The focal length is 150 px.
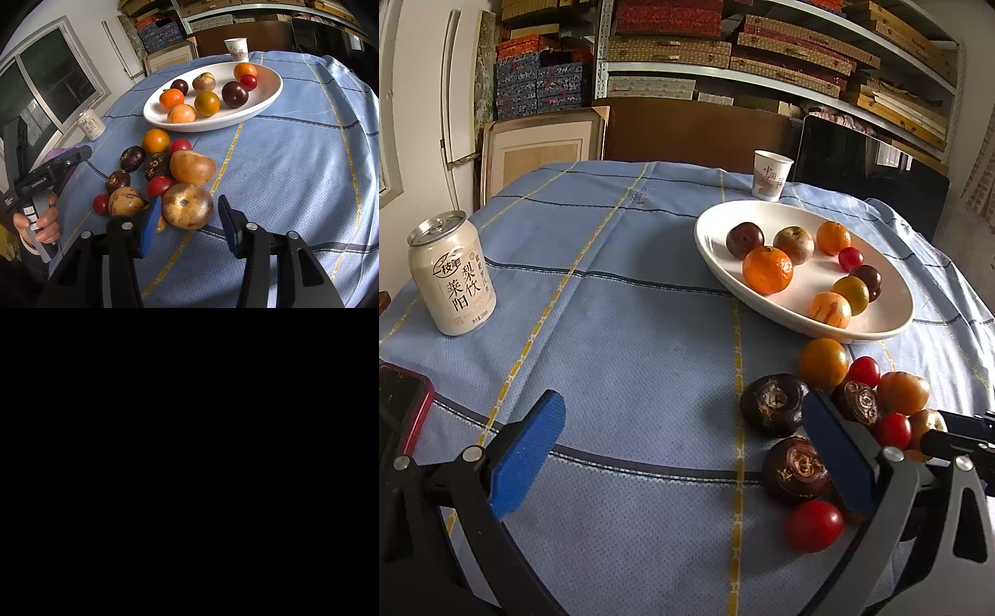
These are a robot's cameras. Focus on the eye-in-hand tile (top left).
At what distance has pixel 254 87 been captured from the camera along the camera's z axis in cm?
21.6

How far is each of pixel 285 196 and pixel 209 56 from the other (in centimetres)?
62.1

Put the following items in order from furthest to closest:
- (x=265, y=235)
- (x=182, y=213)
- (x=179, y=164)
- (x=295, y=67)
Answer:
(x=295, y=67) > (x=179, y=164) > (x=182, y=213) > (x=265, y=235)

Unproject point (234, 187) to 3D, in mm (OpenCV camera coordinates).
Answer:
(44, 25, 140)

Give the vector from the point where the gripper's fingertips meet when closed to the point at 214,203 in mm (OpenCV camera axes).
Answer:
(22, 4, 8)

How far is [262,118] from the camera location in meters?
0.18

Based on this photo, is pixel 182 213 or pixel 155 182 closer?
pixel 182 213

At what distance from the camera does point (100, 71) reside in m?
1.02

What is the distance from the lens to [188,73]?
1.053 feet

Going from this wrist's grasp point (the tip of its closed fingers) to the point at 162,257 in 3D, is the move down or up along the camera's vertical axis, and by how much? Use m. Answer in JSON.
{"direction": "down", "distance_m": 0.055}

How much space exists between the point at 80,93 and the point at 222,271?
1.62m

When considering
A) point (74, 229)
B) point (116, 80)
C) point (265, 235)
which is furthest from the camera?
point (116, 80)

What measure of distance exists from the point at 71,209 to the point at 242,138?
1.083ft

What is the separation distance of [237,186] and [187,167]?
0.177 ft

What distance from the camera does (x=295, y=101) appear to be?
0.600 feet

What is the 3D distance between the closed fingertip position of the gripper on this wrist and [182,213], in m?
0.02

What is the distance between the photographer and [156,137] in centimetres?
18.6

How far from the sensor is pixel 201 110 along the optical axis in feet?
0.64

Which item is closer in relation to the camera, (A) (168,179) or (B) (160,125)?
(A) (168,179)

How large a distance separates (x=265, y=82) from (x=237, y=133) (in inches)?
5.48

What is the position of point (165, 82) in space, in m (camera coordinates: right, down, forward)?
(-0.088, -0.276, 0.451)

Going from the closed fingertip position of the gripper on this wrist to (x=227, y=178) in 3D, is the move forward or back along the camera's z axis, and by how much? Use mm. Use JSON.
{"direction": "forward", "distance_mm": 20}

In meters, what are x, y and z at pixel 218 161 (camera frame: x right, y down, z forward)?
(0.032, 0.000, 0.167)

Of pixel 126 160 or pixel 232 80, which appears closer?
pixel 126 160

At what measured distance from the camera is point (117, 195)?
140 mm

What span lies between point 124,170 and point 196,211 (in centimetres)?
13.2

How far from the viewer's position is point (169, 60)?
3.947ft
